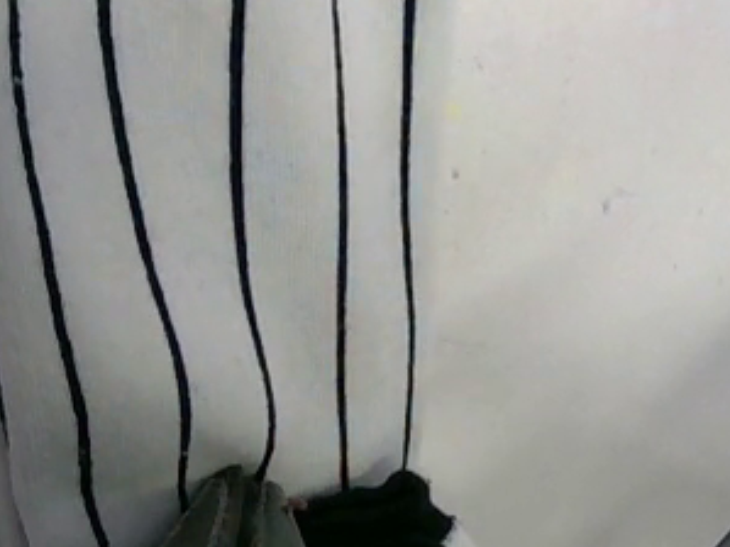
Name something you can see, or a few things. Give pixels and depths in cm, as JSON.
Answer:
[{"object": "white sock", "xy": [189, 162], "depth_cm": 12.9}]

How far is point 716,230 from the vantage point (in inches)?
10.51

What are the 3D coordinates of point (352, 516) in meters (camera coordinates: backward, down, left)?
(-0.152, 0.039, 0.002)

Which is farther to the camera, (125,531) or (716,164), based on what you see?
(716,164)

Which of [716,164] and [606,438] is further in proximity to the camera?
[716,164]

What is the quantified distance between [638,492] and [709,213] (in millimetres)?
76

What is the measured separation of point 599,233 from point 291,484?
102mm

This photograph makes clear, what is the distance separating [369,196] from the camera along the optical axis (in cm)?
15.4

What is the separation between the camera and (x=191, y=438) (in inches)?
5.31

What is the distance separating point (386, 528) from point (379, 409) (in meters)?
0.021

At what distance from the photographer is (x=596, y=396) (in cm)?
23.1

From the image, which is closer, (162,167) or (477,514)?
(162,167)

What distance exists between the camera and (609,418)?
23.8 cm

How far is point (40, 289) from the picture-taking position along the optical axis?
0.115 meters

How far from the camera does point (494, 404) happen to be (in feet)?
0.646

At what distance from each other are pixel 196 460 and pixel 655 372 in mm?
154

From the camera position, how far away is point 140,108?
0.122 metres

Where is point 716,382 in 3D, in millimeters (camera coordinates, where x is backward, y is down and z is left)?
(-287, 32, -102)
